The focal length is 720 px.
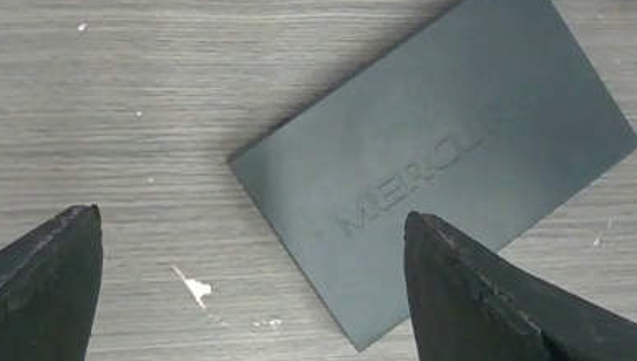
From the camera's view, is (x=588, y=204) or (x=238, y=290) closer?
(x=238, y=290)

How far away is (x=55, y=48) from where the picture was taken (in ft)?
0.995

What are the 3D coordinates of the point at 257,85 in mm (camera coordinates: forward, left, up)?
(321, 28, 43)

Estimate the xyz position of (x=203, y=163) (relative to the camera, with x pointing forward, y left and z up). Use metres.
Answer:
(0.318, 0.052, 0.008)

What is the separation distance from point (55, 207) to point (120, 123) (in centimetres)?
4.7

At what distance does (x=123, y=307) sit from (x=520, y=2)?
220 millimetres

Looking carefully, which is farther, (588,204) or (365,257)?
(588,204)

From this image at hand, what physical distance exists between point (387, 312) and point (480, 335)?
215 mm

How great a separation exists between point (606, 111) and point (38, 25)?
0.832 ft

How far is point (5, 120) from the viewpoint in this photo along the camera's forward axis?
301 millimetres

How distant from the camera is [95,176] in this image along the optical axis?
30.9 centimetres

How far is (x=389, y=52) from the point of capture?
0.306 metres

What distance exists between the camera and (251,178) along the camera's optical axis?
29.8 cm

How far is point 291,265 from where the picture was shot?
32.8 cm

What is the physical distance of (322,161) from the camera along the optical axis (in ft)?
0.996

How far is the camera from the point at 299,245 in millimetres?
303

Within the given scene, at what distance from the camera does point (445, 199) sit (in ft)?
1.033

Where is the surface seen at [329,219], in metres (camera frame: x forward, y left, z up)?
(0.305, -0.004, -0.016)

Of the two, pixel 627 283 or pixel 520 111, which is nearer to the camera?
pixel 520 111

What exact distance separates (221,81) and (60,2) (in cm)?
7.9

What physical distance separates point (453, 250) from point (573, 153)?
8.96 inches
